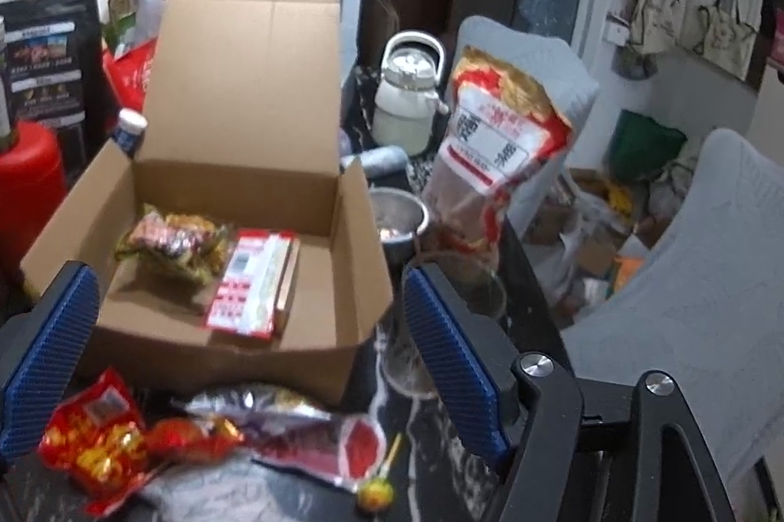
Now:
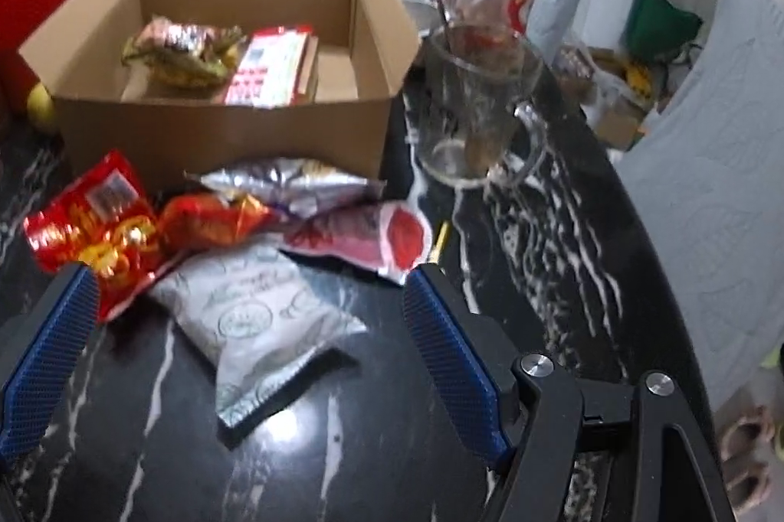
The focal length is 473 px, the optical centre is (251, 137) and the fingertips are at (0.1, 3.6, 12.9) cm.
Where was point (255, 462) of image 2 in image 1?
out of view
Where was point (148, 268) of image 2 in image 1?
[137, 470]
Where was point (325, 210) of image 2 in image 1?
[292, 430]
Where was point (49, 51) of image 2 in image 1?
[46, 258]
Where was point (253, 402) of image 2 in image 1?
out of view
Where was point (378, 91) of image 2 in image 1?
[348, 335]
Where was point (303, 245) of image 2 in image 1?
[272, 455]
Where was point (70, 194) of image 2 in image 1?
[69, 405]
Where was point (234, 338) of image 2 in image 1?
out of view
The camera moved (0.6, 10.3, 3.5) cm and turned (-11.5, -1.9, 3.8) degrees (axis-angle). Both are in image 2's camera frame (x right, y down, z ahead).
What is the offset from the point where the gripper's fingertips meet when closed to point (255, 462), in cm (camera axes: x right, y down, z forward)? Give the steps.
In image 1: out of view, so can't triangulate
Estimated depth ≈ 19.6 cm
Right of the camera ≈ 0.2 cm
Down from the camera ≈ 16.3 cm
From the fingertips = (right, down, depth) − fingertips = (0.2, 16.3, 19.6) − (0.1, 3.6, 12.9) = (0.1, 12.7, 6.7) cm
Is that point where the fingertips would close? no
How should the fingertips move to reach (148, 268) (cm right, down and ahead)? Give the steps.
In image 1: (137, 470)
Lens distortion: too large to triangulate
Estimated depth ≈ 27.4 cm
Right of the camera ≈ -6.3 cm
Down from the camera ≈ 7.9 cm
From the fingertips = (right, down, depth) − fingertips = (-6.3, 7.9, 27.4) − (0.1, 3.6, 12.9) = (-6.4, 4.3, 14.5) cm
Is that point where the fingertips would close? no
